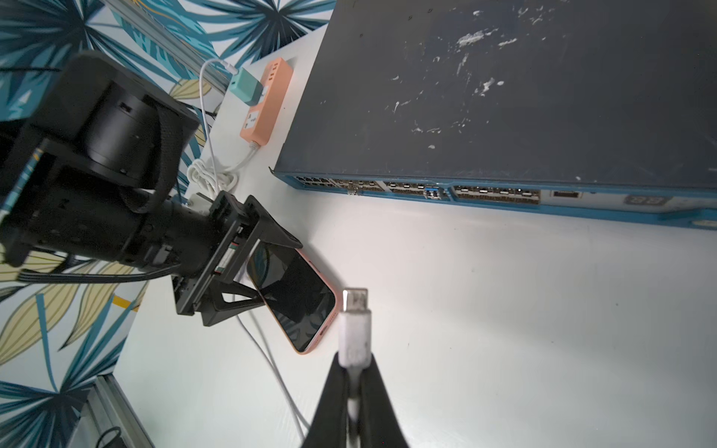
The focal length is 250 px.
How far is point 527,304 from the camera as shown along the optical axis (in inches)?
7.15

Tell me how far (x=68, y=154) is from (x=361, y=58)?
0.29 meters

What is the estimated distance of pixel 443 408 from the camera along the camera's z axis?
190 mm

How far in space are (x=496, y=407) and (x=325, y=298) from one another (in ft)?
0.54

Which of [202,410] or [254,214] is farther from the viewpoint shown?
[202,410]

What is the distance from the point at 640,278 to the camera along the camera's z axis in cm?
15.6

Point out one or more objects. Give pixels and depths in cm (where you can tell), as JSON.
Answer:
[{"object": "charging cable", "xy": [353, 329]}, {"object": "phone", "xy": [299, 307], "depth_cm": 27.9}, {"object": "network switch", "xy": [503, 96], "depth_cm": 19.6}]

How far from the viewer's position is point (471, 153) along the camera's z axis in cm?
19.6

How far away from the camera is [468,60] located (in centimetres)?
22.5

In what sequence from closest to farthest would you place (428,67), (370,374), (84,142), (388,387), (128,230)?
(370,374) < (84,142) < (128,230) < (388,387) < (428,67)

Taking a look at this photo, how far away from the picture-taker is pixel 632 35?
16.0 centimetres

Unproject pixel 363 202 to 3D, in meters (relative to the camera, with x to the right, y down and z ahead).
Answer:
(0.013, -0.020, 0.295)

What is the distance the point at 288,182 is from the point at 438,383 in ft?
0.93

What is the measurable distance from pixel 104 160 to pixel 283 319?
0.21 m

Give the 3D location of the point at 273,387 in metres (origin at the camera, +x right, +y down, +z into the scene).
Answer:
(-0.090, 0.176, 0.284)

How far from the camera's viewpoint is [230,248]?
219mm

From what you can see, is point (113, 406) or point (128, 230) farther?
point (113, 406)

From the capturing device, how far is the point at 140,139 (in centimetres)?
15.5
